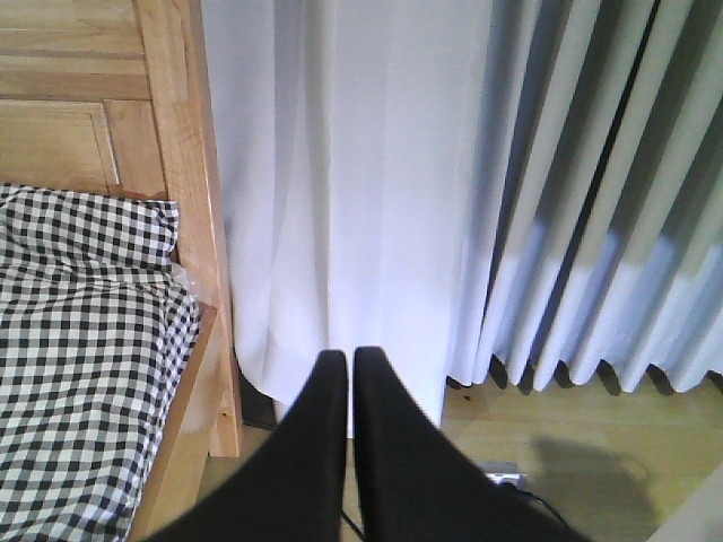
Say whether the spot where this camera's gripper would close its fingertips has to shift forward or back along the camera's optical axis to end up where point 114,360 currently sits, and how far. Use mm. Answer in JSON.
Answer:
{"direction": "forward", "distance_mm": 526}

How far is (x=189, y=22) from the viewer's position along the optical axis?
691 mm

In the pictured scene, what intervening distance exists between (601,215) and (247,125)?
2.173 ft

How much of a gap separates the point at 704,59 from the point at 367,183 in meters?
0.58

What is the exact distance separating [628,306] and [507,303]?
275mm

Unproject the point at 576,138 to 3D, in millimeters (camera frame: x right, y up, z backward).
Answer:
(408, 195, -1012)

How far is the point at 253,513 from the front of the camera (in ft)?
0.21

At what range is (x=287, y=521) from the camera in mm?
61

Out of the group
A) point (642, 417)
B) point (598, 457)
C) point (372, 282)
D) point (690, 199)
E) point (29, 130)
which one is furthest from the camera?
point (642, 417)

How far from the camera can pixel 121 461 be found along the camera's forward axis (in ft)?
1.85

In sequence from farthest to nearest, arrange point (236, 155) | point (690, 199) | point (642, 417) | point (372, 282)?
point (642, 417), point (690, 199), point (372, 282), point (236, 155)

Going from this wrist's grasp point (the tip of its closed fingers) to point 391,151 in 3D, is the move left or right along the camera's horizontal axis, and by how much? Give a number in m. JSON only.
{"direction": "right", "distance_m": 0.067}

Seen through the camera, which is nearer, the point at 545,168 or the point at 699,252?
the point at 545,168

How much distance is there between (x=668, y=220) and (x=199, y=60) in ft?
3.15

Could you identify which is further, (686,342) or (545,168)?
(686,342)

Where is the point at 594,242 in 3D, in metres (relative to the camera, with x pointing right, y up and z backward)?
(0.471, 0.008, -1.082)

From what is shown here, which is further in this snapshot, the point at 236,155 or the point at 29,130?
the point at 236,155

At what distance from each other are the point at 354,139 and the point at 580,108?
1.408ft

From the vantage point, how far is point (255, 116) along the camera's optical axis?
88.9 centimetres

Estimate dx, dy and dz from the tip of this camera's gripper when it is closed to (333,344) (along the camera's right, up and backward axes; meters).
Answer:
(-0.028, -0.145, -0.871)

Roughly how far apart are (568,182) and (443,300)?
1.057 feet

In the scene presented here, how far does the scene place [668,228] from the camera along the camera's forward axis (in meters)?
1.15

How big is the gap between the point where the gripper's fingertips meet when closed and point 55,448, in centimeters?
56.0

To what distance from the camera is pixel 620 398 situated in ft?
4.41

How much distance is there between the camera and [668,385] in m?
1.38

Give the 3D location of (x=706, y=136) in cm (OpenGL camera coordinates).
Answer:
(65.8, 20.4, -104.0)

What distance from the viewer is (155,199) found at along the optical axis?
0.83 meters
